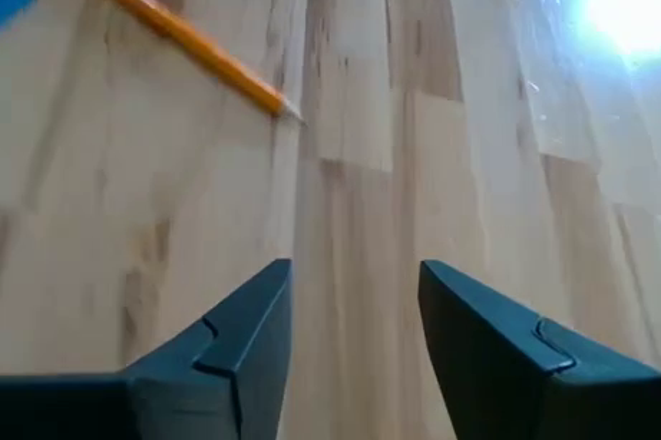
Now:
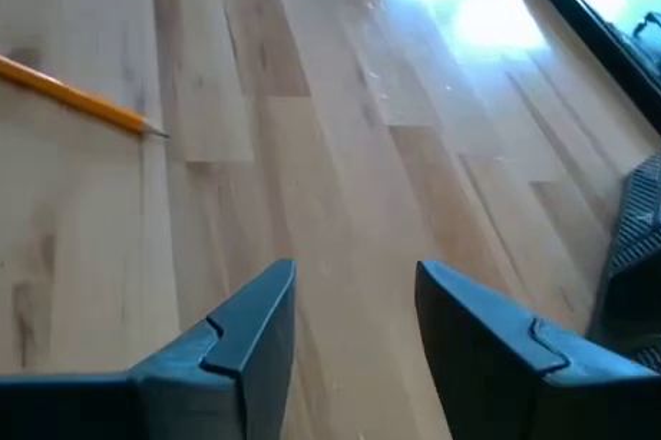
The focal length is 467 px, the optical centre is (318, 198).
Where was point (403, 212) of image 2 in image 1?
[543, 266]
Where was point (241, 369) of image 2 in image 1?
on the gripper
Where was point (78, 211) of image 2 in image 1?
[200, 197]
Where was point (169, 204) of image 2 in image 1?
[295, 207]
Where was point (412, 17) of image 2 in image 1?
[587, 19]
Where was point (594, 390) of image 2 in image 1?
on the gripper
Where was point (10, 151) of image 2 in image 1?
[140, 111]
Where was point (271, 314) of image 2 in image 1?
on the gripper
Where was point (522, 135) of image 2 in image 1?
out of view
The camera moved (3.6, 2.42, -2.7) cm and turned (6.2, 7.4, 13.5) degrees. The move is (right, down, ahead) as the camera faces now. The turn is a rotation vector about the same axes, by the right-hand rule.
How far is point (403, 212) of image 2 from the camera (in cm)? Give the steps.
Same point in image 1: (543, 266)
Lens distortion: small
Without the rotation = (543, 266) rotated by (-6.2, -7.4, -13.5) degrees = (491, 267)
Shift in x = 491 - 403 = 88 px
Pixels from centre = 491 - 318 = 173 px
Depth = (focal length · move right - pixels from centre · move ahead) / shift = (467 · 3.6 - 173 · (-2.7)) / 88 = (1681.2 - (-467.1)) / 88 = 2148.3 / 88 = 24.4 cm
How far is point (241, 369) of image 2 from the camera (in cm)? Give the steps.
Same point in image 1: it moves with the camera, so can't triangulate
Depth by eye ≈ 5.8 cm
